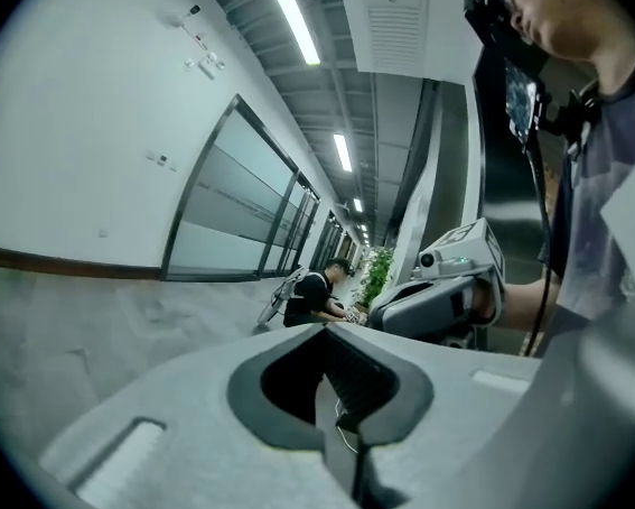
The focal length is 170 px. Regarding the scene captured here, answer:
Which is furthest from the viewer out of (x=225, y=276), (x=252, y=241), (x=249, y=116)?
(x=252, y=241)

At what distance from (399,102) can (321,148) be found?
7.686 feet

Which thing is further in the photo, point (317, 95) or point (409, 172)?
point (409, 172)

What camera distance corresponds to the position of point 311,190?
429.0 centimetres

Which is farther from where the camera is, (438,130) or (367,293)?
(367,293)

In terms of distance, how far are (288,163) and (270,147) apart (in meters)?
0.59

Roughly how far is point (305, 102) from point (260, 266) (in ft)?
10.66

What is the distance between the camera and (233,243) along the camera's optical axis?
2676mm

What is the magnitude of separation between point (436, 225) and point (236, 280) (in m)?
3.06

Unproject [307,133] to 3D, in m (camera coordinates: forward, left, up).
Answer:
(3.112, 0.234, 2.572)

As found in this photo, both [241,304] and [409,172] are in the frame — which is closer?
[241,304]

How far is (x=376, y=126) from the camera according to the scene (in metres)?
1.92

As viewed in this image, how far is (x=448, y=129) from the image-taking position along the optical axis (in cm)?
76.7

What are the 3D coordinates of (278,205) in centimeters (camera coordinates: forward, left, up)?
(337.9, 82.0, 100.8)

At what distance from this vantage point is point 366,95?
177.1cm

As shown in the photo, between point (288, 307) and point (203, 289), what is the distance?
1.32 m

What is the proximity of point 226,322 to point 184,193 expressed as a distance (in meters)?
1.55

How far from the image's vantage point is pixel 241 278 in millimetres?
3017

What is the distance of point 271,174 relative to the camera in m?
2.87

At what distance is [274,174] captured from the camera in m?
2.95

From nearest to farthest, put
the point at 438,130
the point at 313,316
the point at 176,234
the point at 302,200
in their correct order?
the point at 438,130 < the point at 313,316 < the point at 176,234 < the point at 302,200

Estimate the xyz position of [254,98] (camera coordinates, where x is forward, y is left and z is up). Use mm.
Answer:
(1823, 949, 2271)

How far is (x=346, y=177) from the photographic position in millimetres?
4462
